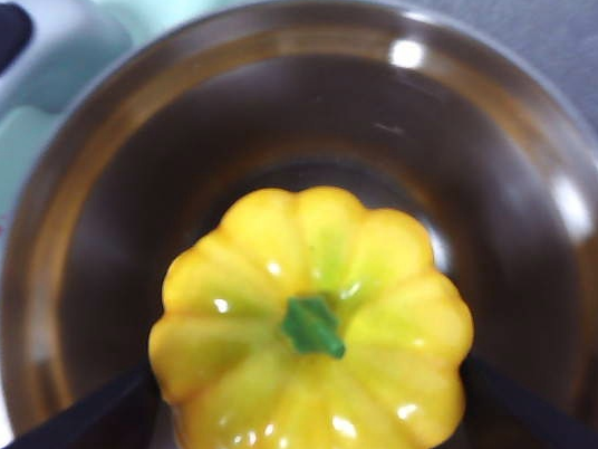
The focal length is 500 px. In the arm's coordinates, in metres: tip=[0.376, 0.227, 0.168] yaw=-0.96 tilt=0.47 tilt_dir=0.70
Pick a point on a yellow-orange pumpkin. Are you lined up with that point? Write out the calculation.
Yellow-orange pumpkin: pixel (310, 344)
Spot straight below the gripper: (311, 373)
Error right in the image ≈ 0.000 m
Error up in the image ≈ 0.009 m
Image right, in the arm's axes = (cos(yaw), sin(yaw)) = (cos(-0.96), sin(-0.96)) = (0.574, -0.819)
Image up, in the arm's axes = (-sin(yaw), cos(yaw)) = (0.819, 0.574)
Move = error right × image right + error up × image up = 0.000 × (0.574, -0.819) + 0.009 × (0.819, 0.574) = (0.007, 0.005) m
New position = tip + move = (0.376, 0.227) + (0.007, 0.005) = (0.383, 0.232) m
Length of the move = √(0.007² + 0.005²) = 0.009 m
Lined up (within 0.02 m)? 0.009 < 0.02, so yes
